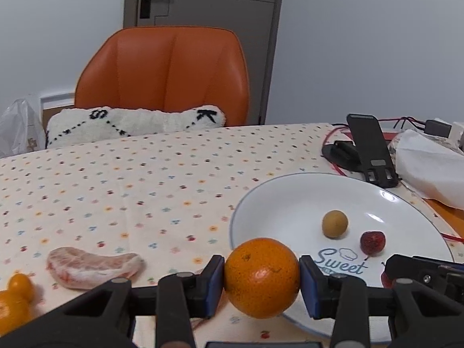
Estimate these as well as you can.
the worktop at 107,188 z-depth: 32.3 cm.
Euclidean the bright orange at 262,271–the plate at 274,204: 16.4 cm.
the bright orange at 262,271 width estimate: 3.6 cm.
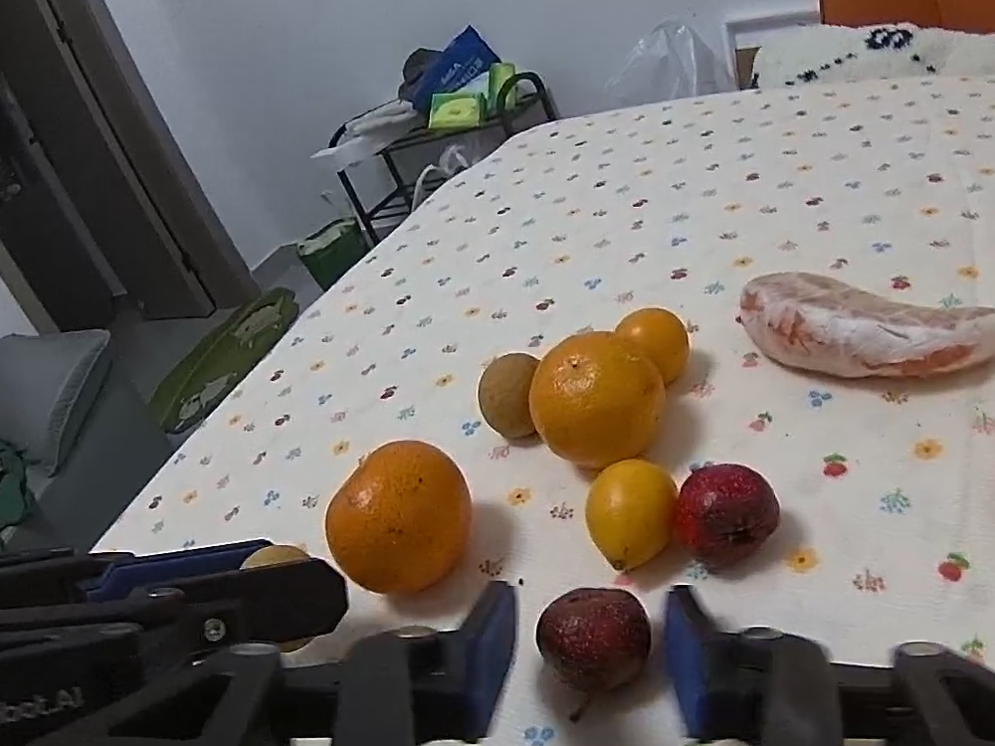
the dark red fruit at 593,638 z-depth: 15.6 cm.
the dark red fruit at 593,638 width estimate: 2.5 cm.
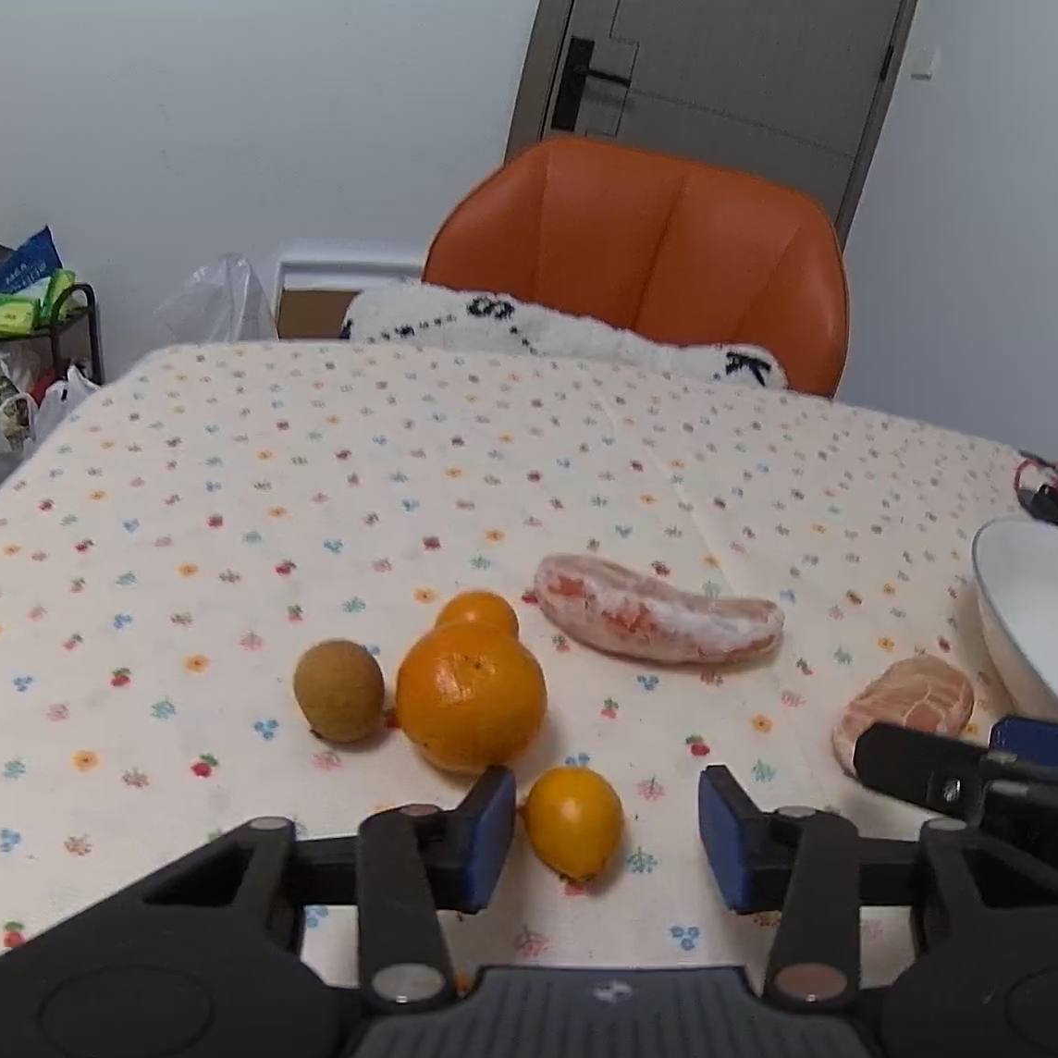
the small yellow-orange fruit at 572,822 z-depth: 15.6 cm.
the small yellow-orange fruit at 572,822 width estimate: 2.5 cm.
